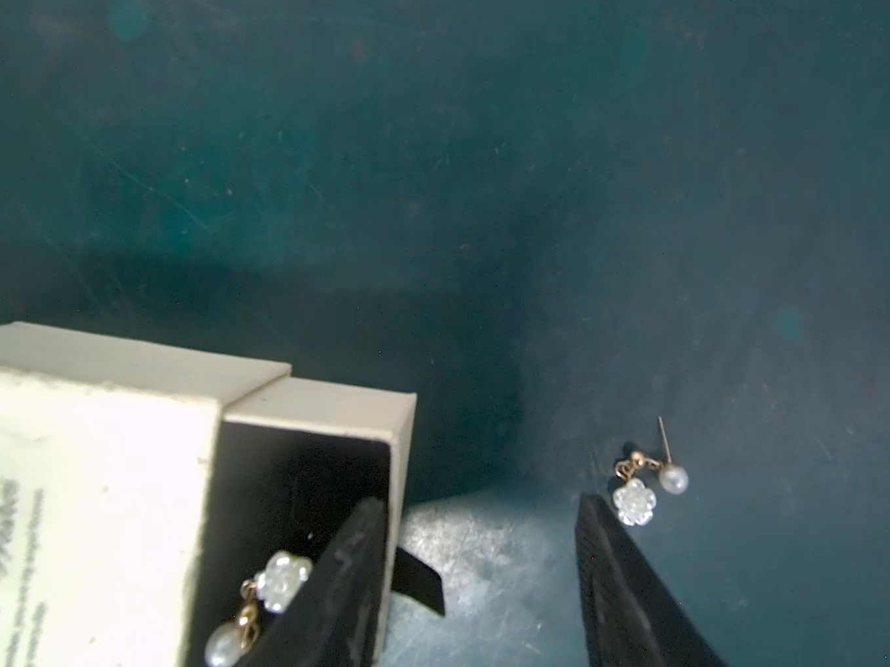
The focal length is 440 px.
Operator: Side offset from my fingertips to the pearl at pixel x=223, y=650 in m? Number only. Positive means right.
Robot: -0.05
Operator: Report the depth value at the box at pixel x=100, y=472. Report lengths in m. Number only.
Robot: 0.09
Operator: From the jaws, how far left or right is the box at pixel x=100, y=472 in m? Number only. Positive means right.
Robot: -0.08
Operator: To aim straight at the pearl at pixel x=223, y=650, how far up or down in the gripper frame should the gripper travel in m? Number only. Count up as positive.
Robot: -0.02
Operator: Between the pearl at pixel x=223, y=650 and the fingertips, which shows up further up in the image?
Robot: the fingertips
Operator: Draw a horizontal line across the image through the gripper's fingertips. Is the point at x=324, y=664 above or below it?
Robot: below
